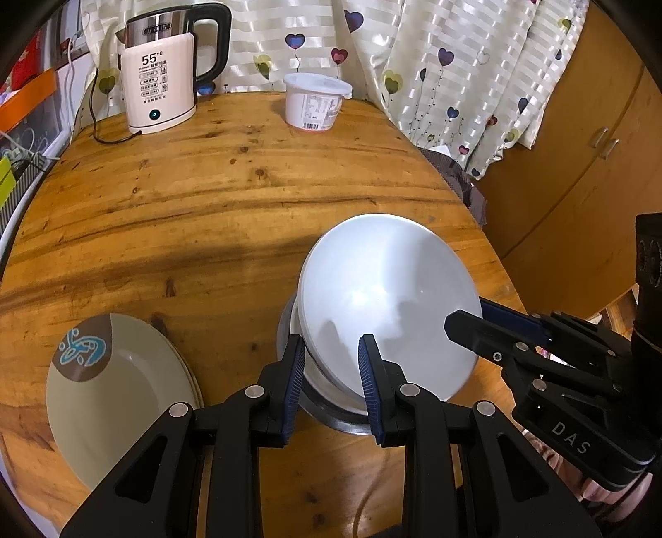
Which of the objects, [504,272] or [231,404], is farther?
[504,272]

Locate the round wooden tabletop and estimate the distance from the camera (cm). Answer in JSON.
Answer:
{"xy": [206, 198], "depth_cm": 26.1}

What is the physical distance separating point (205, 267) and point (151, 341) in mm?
92

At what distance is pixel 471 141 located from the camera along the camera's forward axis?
73.7cm

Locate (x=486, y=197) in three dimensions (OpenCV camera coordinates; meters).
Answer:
(0.663, -0.339, 0.886)

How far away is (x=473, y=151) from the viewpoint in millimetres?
773

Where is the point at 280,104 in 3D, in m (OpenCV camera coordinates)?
(-0.102, -0.361, 0.437)

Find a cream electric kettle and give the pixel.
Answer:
[159, 83]

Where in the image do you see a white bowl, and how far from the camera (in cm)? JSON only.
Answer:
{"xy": [389, 301], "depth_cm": 17.1}

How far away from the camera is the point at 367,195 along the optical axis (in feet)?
1.06

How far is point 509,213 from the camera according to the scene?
0.80 meters

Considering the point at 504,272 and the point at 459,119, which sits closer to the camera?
the point at 504,272

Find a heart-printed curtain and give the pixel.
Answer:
(435, 62)

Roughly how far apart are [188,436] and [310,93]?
42.2 cm

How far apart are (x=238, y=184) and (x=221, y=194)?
0.03 metres

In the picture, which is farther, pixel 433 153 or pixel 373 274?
pixel 433 153

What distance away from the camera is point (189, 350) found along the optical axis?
0.584 ft

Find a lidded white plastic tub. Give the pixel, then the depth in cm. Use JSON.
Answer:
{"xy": [314, 103], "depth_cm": 33.3}

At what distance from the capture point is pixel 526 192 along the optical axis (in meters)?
0.70

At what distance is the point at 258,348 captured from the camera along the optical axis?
19.4 cm

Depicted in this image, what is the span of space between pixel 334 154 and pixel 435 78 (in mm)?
589

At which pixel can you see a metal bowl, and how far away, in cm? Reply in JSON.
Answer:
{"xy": [335, 414], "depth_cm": 14.0}

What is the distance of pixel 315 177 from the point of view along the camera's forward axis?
31.8 cm
